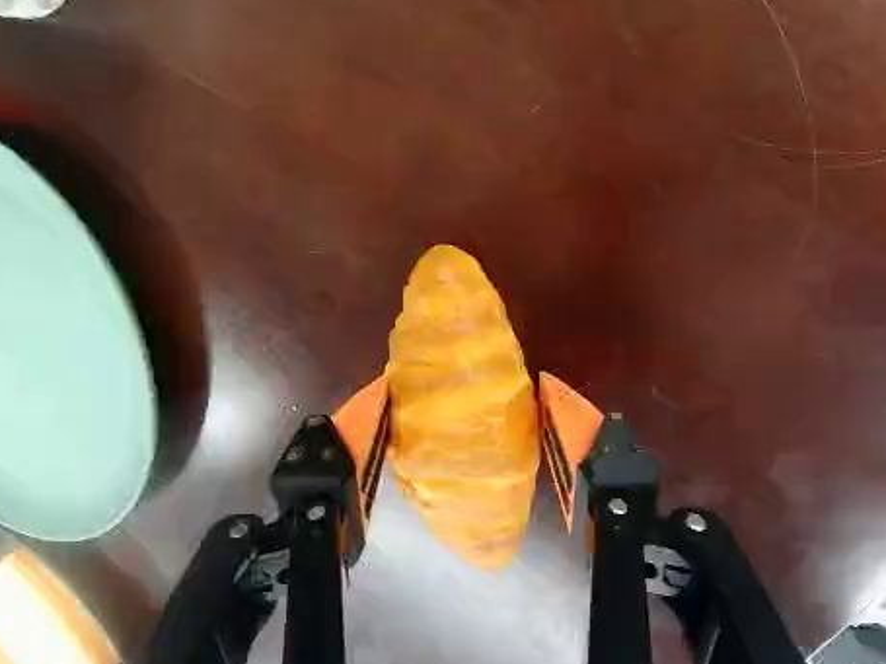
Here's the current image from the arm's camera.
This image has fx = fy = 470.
[request] Please tell me the depth of the orange croissant as seen from the camera. Give it in millimeters.
[reply] 165
[request] Estimate the physical length of the orange croissant from the picture. Give it in millimeters.
[reply] 128
[request] Please work out how wide the orange croissant is. Give it in millimeters.
[reply] 52
